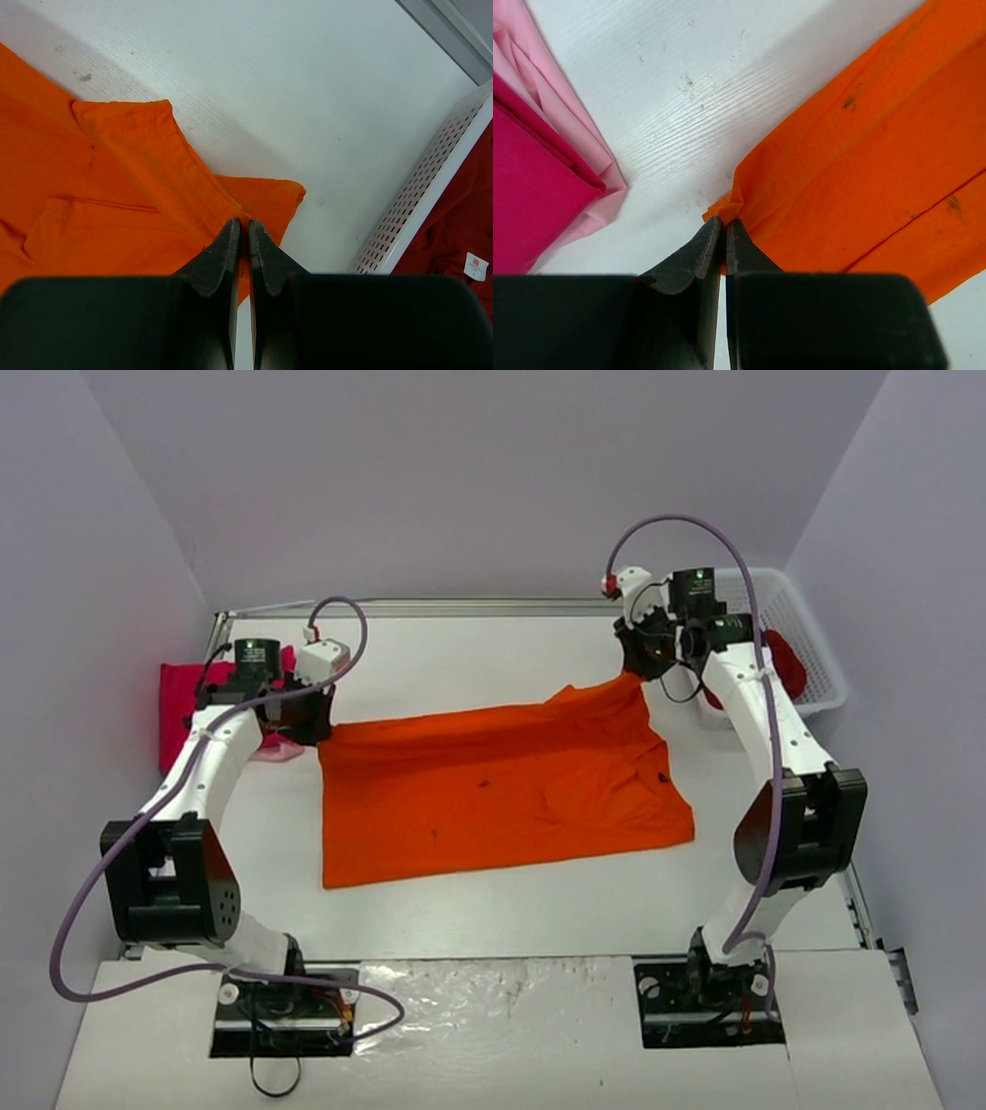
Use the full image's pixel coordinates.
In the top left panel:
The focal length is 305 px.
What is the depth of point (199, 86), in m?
0.33
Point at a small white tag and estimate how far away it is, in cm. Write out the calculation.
Pixel: (475, 267)
Edges: (470, 277), (480, 258)
Span in pixels = sqrt((480 - 470)^2 + (277 - 258)^2) = 21 px
Real span ≈ 2.4 cm
Distance = focal length * real span / span in pixels = 305 * 2.4 / 21 = 34.9 cm
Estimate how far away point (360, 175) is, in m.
0.36
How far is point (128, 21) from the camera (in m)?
0.31
